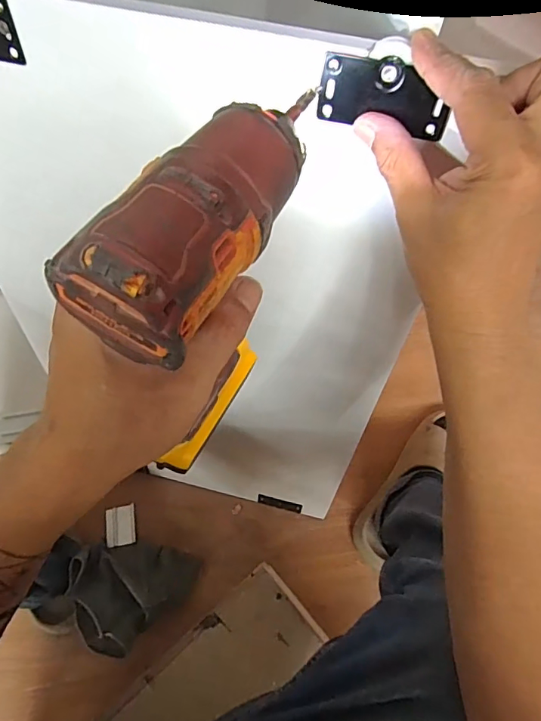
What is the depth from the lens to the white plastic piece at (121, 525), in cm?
79.2
